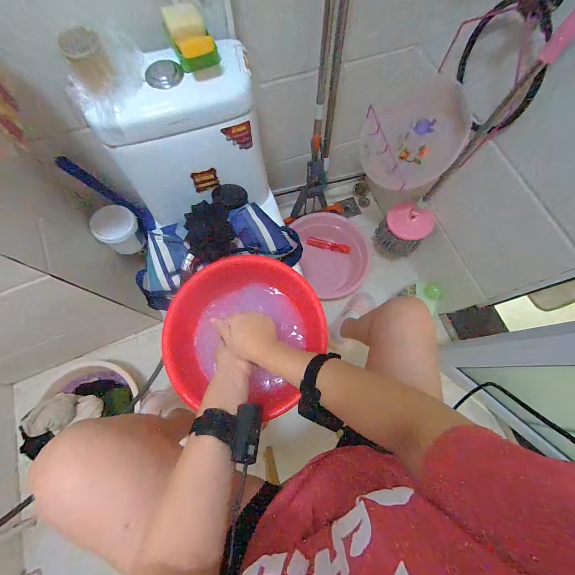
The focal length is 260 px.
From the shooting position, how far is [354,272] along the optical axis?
44.28 inches

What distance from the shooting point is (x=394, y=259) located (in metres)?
1.04

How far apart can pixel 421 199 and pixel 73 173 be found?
1.01m

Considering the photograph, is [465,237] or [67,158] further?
[465,237]

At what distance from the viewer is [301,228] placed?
3.793 feet

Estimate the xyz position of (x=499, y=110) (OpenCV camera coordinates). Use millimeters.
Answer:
(479, -401, 599)

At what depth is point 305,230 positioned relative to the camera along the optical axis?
1.16 metres

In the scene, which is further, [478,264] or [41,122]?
[478,264]

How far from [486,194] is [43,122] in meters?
1.12

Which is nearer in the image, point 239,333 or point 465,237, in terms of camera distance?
point 239,333

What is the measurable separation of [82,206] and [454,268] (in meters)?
1.15

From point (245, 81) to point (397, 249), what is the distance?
756 millimetres

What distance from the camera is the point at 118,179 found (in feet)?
2.41

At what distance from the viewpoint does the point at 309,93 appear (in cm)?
75.2

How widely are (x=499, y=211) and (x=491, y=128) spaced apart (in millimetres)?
230

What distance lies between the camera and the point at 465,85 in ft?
2.29

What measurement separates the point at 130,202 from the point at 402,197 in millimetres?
888

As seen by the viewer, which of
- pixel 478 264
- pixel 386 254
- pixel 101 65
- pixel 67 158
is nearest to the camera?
pixel 101 65

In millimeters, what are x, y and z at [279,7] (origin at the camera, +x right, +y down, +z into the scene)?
(-17, -648, 612)

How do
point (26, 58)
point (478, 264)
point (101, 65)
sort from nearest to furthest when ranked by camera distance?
point (101, 65) < point (26, 58) < point (478, 264)

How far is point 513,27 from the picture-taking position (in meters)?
0.57

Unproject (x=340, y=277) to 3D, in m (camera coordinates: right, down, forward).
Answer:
(0.233, -0.045, 1.161)

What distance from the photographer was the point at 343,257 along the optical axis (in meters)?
1.14
